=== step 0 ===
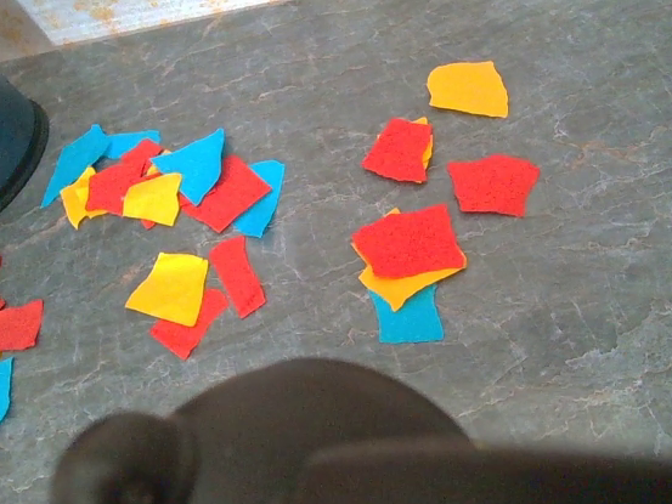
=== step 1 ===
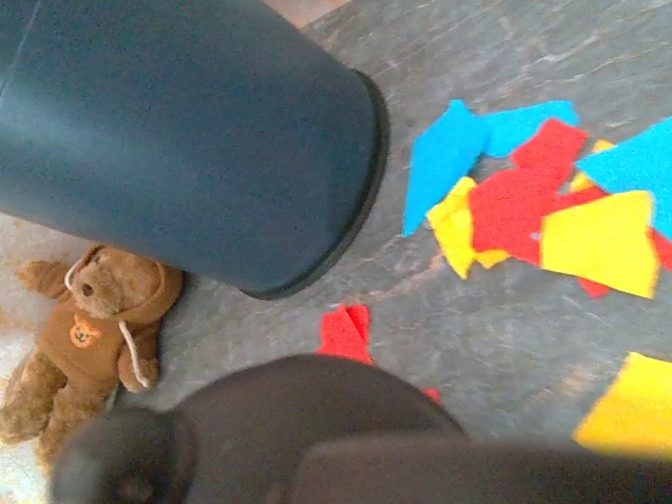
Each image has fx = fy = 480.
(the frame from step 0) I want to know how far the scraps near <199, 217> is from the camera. It's about 39.0 centimetres away.
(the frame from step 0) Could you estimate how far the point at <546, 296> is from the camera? Roughly 29.1 centimetres.
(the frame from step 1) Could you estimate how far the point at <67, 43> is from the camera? Maybe 23.2 centimetres.
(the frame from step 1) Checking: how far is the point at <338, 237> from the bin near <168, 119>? The distance is about 15.2 centimetres.
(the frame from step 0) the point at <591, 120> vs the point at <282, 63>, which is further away The point at <282, 63> is deeper.
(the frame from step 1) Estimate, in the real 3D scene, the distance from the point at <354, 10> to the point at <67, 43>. Looks like 31.8 centimetres.
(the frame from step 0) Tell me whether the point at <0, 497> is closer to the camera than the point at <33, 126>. yes
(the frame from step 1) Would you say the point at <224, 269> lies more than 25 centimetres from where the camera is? yes
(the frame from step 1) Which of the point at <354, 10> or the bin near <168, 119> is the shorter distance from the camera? The bin near <168, 119> is nearer.
